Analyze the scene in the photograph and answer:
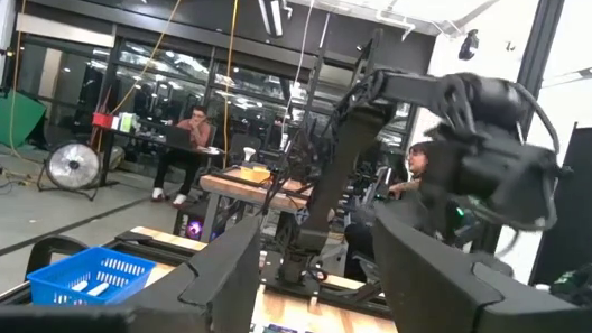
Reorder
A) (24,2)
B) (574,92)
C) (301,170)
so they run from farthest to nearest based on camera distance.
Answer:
(24,2)
(574,92)
(301,170)

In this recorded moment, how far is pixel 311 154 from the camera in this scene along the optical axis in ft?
2.255

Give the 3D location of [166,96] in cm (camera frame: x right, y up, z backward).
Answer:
(-164.7, 88.1, -456.9)

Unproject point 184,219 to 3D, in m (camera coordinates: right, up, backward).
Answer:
(-0.823, -0.387, -2.642)

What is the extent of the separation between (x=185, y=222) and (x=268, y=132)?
2.225 metres

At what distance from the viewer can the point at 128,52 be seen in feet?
14.945

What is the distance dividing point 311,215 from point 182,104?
4.242 metres

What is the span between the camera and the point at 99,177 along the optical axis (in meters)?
3.951

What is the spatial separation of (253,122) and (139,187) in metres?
1.706

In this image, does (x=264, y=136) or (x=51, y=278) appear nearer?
(x=51, y=278)

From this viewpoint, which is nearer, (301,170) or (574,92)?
(301,170)

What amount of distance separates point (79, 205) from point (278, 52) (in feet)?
9.521

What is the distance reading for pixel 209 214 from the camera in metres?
2.124

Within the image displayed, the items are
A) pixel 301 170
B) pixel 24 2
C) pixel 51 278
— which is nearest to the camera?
pixel 51 278

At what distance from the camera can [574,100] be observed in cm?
338.4

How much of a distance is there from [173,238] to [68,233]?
98.73 inches

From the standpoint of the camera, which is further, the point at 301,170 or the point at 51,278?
the point at 301,170

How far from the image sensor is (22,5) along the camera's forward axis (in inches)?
176.42

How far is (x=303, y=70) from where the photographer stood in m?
4.676

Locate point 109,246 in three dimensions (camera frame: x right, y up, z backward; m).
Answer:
(-0.385, -0.164, -0.732)

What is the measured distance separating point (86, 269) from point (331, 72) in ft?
14.453

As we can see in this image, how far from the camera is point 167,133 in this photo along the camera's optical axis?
157.49 inches

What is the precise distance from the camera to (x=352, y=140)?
2.097 ft
